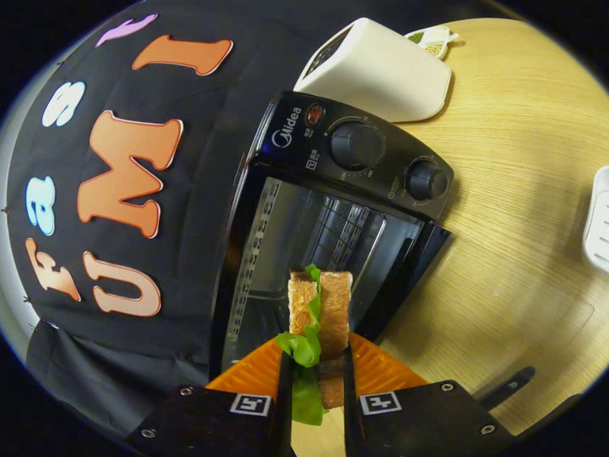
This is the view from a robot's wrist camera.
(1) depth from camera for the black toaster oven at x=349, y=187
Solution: ~0.134 m
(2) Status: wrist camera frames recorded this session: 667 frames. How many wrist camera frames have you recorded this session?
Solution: You have recorded 667 frames this session.
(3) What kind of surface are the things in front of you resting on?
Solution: A light wooden tabletop.
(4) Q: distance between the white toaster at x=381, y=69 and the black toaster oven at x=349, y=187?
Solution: ~0.145 m
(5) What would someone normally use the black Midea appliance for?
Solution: It is normally used for toasting, baking or heating food.
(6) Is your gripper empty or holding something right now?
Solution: Your gripper is holding a sandwich with green lettuce in it.
